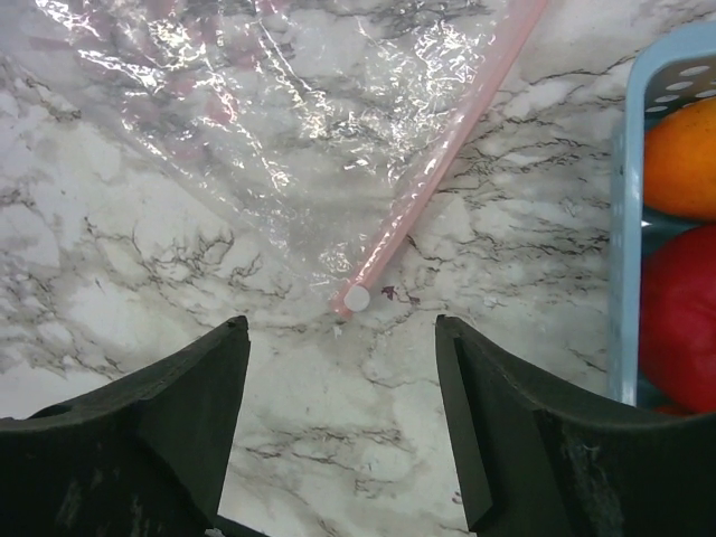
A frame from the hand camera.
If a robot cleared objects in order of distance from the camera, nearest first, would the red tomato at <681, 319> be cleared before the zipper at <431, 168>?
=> Yes.
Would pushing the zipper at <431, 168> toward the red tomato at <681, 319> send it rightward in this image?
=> Yes.
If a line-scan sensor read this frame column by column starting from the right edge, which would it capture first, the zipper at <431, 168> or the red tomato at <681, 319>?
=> The red tomato.
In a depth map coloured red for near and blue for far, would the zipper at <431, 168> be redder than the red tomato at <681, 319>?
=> No.
